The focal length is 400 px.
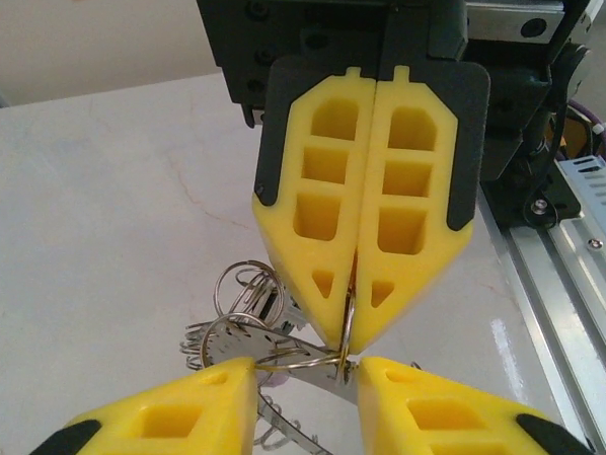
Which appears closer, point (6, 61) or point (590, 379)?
point (590, 379)

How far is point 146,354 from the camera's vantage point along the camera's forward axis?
0.326 m

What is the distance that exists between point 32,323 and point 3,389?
0.194 feet

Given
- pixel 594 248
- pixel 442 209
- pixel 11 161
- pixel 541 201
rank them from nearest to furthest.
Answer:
1. pixel 442 209
2. pixel 594 248
3. pixel 541 201
4. pixel 11 161

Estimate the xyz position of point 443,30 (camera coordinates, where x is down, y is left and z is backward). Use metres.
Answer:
(-0.047, -0.033, -0.094)

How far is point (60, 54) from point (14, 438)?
1.919 feet

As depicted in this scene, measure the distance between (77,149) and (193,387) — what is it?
21.87 inches

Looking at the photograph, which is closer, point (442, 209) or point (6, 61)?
point (442, 209)

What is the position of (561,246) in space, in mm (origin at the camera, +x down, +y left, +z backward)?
(16, -214, -328)

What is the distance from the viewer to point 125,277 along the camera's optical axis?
38.2 cm

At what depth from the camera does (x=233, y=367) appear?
0.084 m

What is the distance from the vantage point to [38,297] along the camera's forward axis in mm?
383

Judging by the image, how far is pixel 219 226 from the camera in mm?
403

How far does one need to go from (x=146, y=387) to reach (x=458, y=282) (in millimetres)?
262

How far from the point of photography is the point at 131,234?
0.416 metres

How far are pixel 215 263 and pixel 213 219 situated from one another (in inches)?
2.26

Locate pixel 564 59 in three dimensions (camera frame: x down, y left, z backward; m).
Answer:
(-0.123, -0.191, -0.289)

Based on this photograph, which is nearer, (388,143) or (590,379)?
(388,143)

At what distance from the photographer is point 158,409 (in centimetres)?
7.1

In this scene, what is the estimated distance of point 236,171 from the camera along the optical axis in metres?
0.453

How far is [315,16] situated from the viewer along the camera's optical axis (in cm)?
10.3

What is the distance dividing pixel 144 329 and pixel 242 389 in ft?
0.974

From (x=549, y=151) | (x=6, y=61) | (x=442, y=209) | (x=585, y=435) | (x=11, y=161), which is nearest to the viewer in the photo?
(x=442, y=209)
